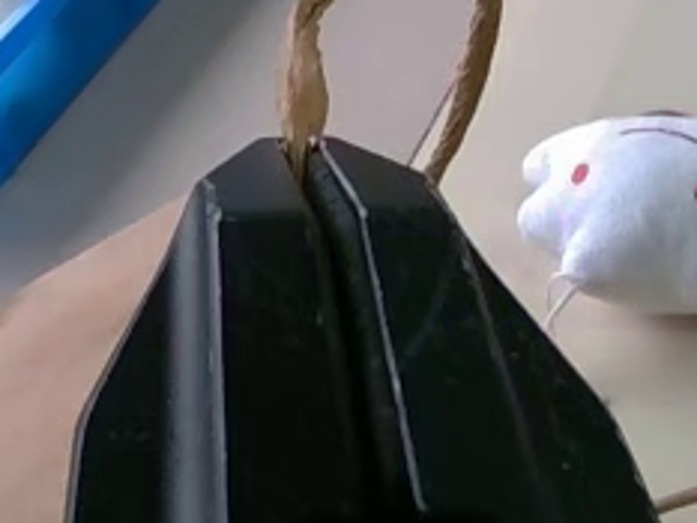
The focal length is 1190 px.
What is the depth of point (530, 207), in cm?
33.3
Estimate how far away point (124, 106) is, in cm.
51.1
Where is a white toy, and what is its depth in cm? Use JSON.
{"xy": [671, 213], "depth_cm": 30.3}
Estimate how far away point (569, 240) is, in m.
0.32
